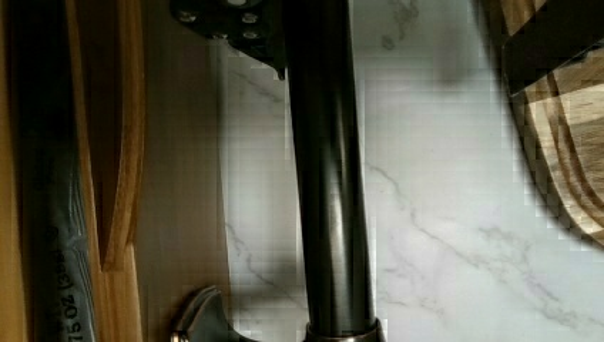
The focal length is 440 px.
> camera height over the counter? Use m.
0.222 m.
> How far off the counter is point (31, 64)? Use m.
0.120 m.
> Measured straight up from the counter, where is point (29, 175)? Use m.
0.123 m.
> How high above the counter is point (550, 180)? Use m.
0.015 m.
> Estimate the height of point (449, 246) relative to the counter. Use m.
0.000 m.
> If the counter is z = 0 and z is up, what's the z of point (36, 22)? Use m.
0.118 m.
